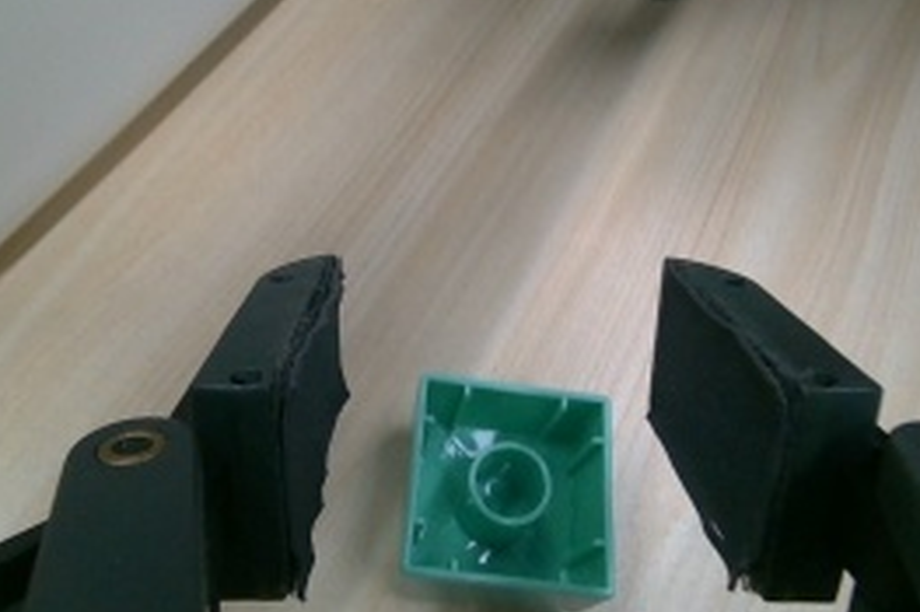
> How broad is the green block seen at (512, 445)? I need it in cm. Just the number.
3.1
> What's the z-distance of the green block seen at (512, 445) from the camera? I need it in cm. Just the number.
12.1
